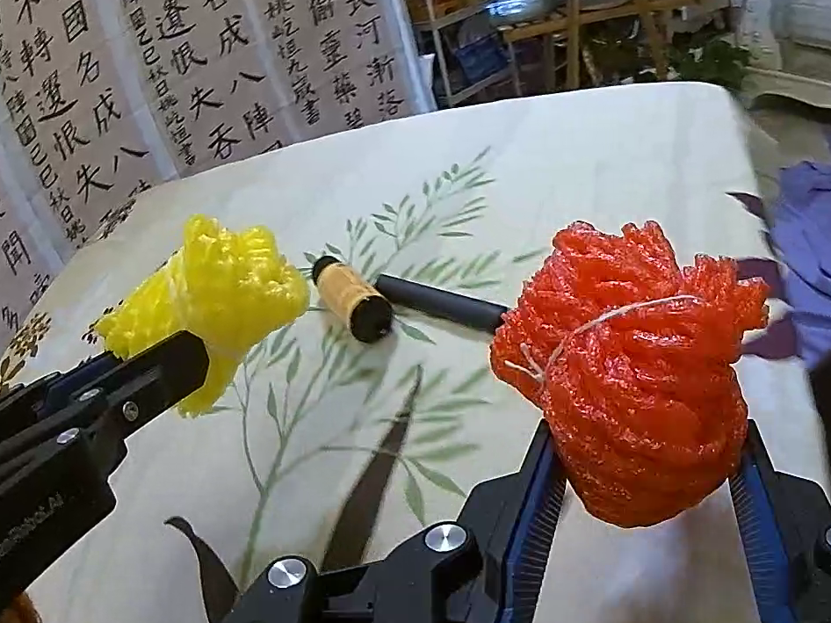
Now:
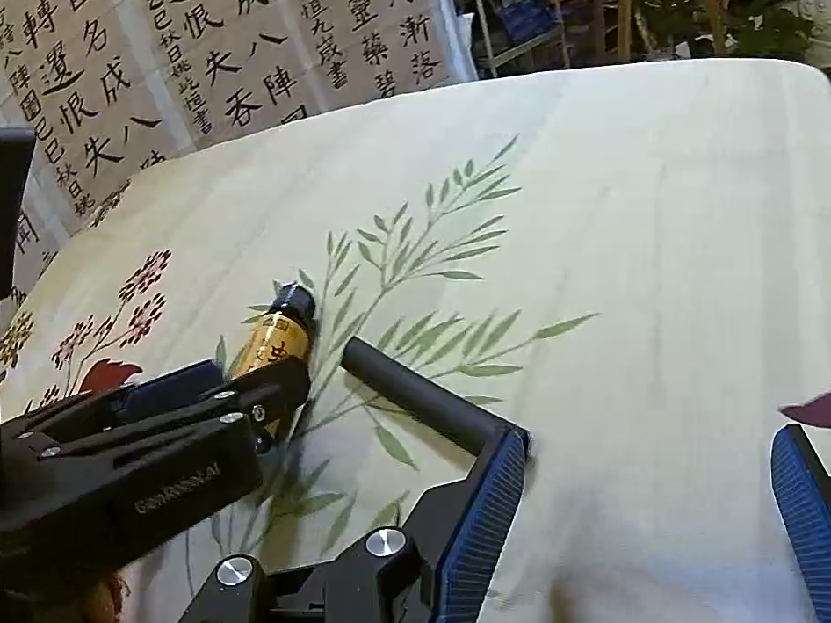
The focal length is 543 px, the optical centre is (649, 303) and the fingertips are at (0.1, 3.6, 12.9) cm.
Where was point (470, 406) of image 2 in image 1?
[475, 300]
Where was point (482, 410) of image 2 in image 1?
[483, 301]
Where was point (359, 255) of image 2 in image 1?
[376, 229]
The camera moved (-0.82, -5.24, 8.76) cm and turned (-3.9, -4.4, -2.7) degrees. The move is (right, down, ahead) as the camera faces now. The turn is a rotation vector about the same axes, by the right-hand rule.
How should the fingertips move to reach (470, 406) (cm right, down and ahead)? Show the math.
Match in image 1: (475, 300)
Lens distortion: small
Corrected for the turn = (475, 300) rotated by (3.9, 4.4, 2.7) degrees = (521, 256)
Shift in y = 256 - 406 = -150 px
Pixels from centre = 256 - 303 = -47 px
Depth = (focal length · move down - pixels from centre · move ahead) / shift = (543 · (-5.24) - (-47) · 8.76) / (-150) = (-2845.32 - (-411.72)) / (-150) = -2433.6 / (-150) = 16.2 cm
Right of the camera ≈ -5.7 cm
Down from the camera ≈ 3.3 cm
From the fingertips = (right, down, depth) - fingertips = (-5.7, 3.3, 16.2) - (0.1, 3.6, 12.9) = (-5.8, -0.3, 3.3) cm
Between the fingers? no
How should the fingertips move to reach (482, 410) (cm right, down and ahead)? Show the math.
Match in image 1: (483, 301)
Lens distortion: small
Corrected for the turn = (483, 301) rotated by (3.9, 4.4, 2.7) degrees = (528, 258)
Shift in y = 258 - 410 = -152 px
Pixels from centre = 258 - 303 = -45 px
Depth = (focal length · move down - pixels from centre · move ahead) / shift = (543 · (-5.24) - (-45) · 8.76) / (-152) = (-2845.32 - (-394.2)) / (-152) = -2451.12 / (-152) = 16.1 cm
Right of the camera ≈ -5.2 cm
Down from the camera ≈ 3.4 cm
From the fingertips = (right, down, depth) - fingertips = (-5.2, 3.4, 16.1) - (0.1, 3.6, 12.9) = (-5.3, -0.2, 3.2) cm
Between the fingers? no
